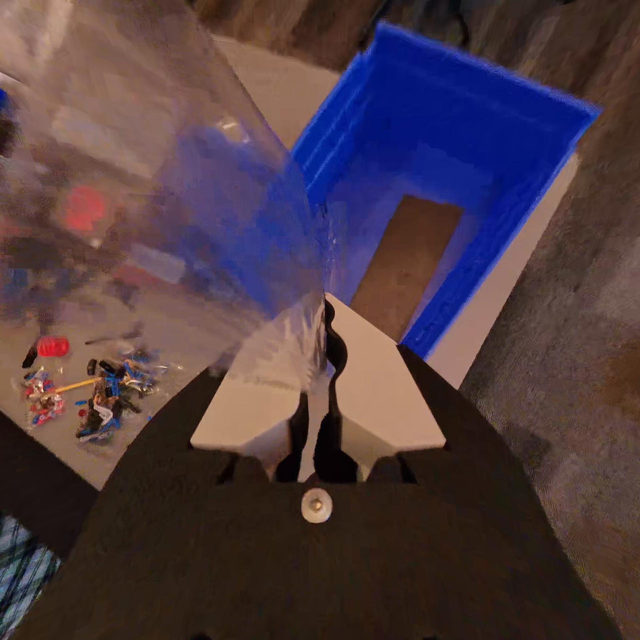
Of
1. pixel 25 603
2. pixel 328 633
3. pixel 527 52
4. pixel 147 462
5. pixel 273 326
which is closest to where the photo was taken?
pixel 328 633

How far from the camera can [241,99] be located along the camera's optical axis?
184 mm

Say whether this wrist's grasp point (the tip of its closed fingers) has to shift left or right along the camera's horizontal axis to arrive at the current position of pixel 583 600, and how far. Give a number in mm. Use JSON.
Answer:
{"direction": "right", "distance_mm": 41}

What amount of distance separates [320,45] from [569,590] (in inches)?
67.29

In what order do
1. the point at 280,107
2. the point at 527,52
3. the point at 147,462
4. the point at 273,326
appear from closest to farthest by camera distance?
the point at 147,462 < the point at 273,326 < the point at 280,107 < the point at 527,52

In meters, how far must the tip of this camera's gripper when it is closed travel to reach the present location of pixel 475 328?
0.24

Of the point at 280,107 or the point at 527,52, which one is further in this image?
the point at 527,52

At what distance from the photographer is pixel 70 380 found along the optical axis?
0.40 metres

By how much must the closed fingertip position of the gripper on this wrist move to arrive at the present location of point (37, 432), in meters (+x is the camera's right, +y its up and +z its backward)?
(-0.426, -0.184, -0.252)

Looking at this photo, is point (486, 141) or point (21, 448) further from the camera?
point (21, 448)

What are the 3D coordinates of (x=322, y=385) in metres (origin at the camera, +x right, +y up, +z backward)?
(0.003, -0.082, -0.336)

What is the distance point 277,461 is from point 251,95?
1.626 feet

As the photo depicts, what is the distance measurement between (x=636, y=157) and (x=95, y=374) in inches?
65.83

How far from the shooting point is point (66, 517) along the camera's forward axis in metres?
0.36

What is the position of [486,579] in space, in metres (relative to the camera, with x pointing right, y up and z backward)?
(0.025, -0.040, -0.041)

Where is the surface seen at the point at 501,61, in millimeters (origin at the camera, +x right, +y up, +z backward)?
(721, 1027, -1067)

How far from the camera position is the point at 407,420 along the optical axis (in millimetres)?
70

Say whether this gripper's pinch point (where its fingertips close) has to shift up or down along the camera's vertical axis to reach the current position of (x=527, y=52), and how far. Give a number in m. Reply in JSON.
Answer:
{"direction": "up", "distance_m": 1.035}

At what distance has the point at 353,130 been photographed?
32.0cm

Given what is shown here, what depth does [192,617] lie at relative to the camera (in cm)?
3.8

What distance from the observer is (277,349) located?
0.09 meters

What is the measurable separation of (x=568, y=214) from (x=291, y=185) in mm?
1236

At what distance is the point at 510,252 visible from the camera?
0.31 metres

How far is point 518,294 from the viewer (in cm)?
96.5

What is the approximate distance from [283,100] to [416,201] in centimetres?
24.3

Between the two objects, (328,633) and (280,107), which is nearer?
(328,633)

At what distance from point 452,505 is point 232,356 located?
64mm
